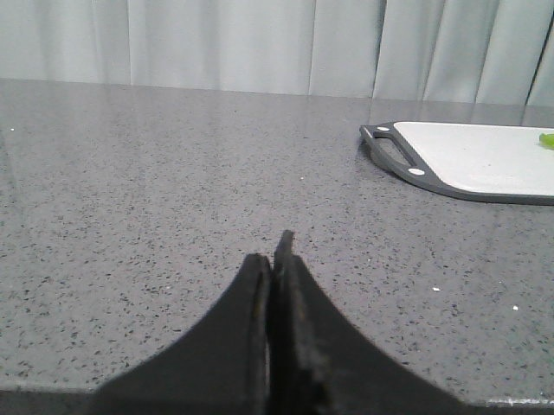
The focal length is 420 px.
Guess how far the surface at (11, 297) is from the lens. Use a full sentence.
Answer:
The distance between the lens and the surface at (11, 297) is 231 mm.
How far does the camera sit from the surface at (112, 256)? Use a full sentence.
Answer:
The estimated depth of the surface at (112, 256) from the camera is 271 mm.
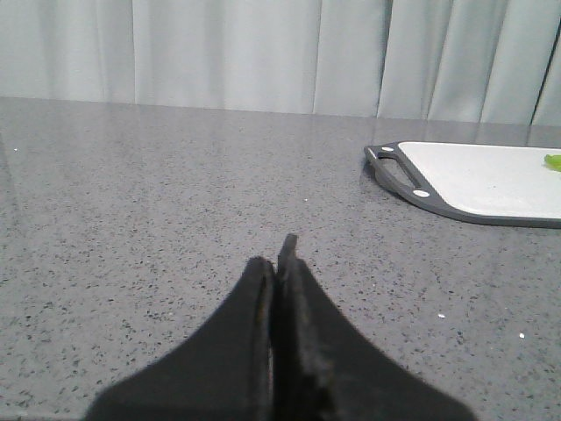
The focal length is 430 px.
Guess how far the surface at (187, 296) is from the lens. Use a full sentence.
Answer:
The distance between the lens and the surface at (187, 296) is 259 mm.
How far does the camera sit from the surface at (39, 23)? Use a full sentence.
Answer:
The estimated depth of the surface at (39, 23) from the camera is 705 mm.
